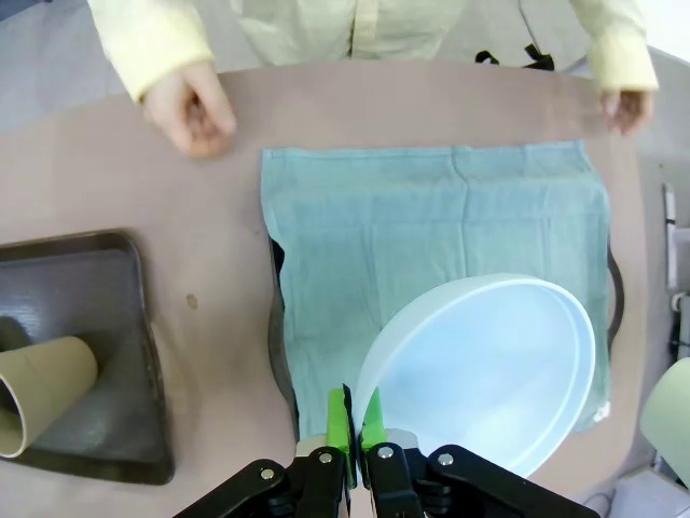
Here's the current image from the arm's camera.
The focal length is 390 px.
The distance between the lens and pixel [182, 87] is 27 centimeters.
In camera coordinates, pixel [80, 431] has a depth of 35 centimeters.
Measured from the camera, the closer of pixel [345, 486] and pixel [302, 123] is pixel [345, 486].
Judging by eye, pixel [182, 447] is 38 centimeters from the camera.
The estimated depth of pixel [31, 137] from the camera is 33 centimeters.
From the lens, pixel [223, 336] is about 38 centimeters away.
